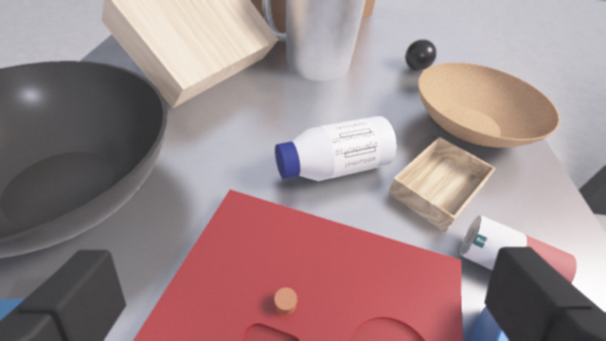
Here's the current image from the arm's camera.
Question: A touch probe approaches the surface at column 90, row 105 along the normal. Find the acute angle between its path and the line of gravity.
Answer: Approximately 53 degrees

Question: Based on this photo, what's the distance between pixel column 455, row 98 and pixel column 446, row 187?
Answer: Approximately 145 millimeters

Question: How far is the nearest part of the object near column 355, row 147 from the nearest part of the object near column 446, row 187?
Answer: Approximately 13 millimeters

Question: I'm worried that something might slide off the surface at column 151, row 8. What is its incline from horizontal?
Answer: Approximately 37 degrees

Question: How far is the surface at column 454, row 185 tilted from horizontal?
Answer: Approximately 0 degrees

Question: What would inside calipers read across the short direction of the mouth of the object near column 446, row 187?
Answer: Approximately 52 millimeters

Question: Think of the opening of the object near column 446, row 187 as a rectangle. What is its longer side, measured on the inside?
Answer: Approximately 77 millimeters

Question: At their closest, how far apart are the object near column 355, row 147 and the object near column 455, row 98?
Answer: Approximately 61 millimeters

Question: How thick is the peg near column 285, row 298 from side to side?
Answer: Approximately 13 millimeters

